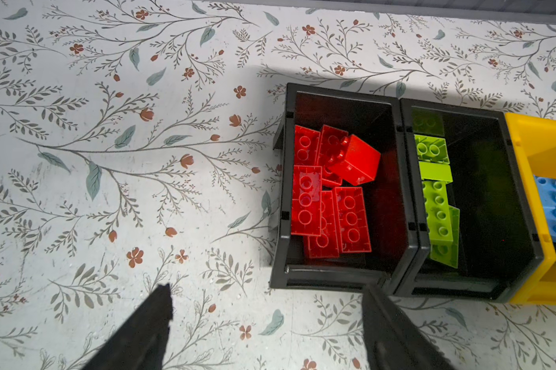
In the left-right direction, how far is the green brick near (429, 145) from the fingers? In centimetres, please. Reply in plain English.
20.4 centimeters right, approximately.
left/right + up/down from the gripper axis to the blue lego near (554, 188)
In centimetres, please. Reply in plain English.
In the gripper's own frame, pointing the fingers straight at the blue lego near (554, 188) calls for a shift of 32.3 centimeters right and 8.4 centimeters down.
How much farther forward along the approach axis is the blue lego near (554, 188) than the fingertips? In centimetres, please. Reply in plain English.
Roughly 18.2 centimeters ahead of the tips.
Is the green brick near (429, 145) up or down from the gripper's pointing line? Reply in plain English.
For pointing at the green brick near (429, 145), the required vertical shift in the tool frame is down.
